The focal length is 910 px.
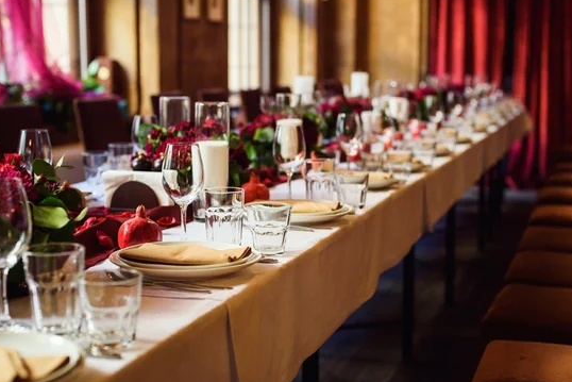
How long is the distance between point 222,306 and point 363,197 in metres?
1.02

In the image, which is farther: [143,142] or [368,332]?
[368,332]

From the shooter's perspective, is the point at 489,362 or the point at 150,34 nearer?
the point at 489,362

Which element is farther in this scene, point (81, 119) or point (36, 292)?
point (81, 119)

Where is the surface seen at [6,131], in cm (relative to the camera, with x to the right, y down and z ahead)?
(-116, -25, 378)

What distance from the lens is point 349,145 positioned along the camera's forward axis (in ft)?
10.6

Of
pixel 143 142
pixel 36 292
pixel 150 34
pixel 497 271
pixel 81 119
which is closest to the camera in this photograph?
pixel 36 292

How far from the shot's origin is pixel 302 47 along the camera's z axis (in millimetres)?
8709

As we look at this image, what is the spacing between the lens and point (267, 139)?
303 centimetres

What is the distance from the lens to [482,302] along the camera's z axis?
462 cm

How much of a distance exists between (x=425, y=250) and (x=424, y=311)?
1482mm

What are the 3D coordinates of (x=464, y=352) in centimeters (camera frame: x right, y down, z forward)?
(73, 67, 374)

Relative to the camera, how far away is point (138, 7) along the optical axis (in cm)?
646

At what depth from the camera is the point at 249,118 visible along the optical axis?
234 inches

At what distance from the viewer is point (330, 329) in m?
2.13

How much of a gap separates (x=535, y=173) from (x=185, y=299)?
8.04 metres

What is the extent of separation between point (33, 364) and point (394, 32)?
27.9 ft

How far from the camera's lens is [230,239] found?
6.17 ft

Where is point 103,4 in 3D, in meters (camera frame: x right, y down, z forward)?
(-1.30, -1.33, 6.51)

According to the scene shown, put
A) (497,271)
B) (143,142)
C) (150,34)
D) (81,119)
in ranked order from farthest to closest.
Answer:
(150,34) > (497,271) > (81,119) > (143,142)

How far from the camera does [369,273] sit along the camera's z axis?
251 centimetres

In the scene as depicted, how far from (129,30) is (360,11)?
3489 mm

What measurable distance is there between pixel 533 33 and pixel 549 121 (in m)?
0.89
